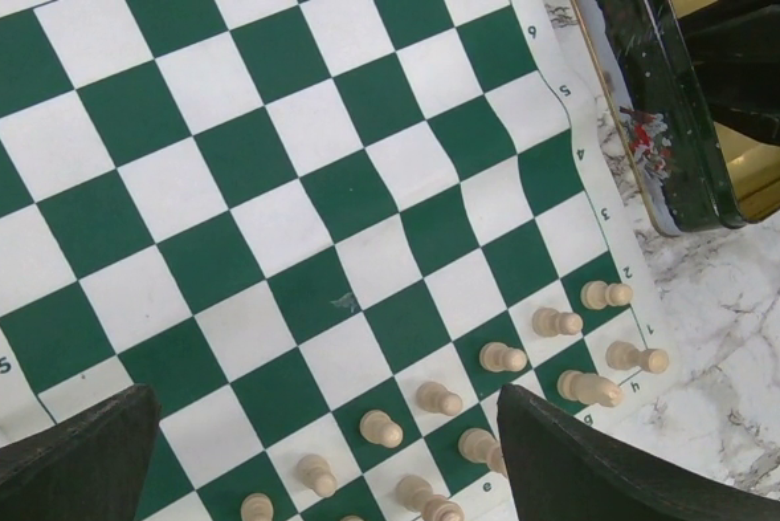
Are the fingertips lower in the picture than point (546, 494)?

No

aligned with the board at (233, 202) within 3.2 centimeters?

No

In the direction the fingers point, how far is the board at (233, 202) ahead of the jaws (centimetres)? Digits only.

13.6

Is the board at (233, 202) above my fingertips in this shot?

Yes

